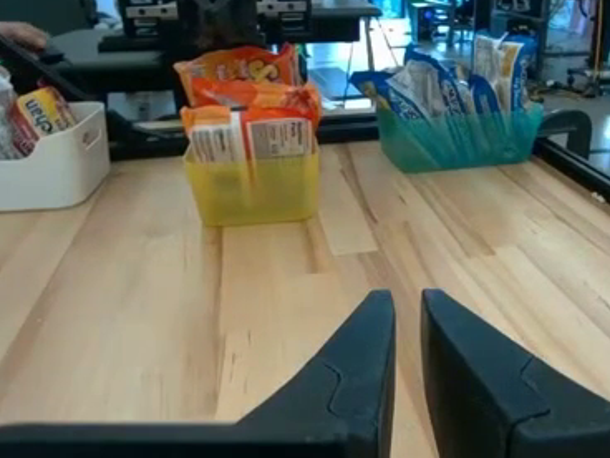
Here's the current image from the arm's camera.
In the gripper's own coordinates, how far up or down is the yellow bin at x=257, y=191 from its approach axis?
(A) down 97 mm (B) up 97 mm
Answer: A
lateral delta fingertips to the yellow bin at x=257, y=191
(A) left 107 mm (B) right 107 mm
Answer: A
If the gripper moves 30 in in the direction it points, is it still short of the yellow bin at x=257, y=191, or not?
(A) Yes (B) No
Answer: B
